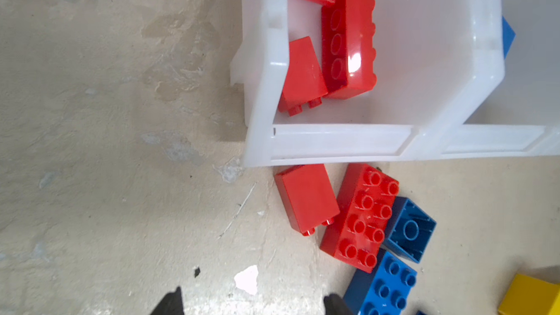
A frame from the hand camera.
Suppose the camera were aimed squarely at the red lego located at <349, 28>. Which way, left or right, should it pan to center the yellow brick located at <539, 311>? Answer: right
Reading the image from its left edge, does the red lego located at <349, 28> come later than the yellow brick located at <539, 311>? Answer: no
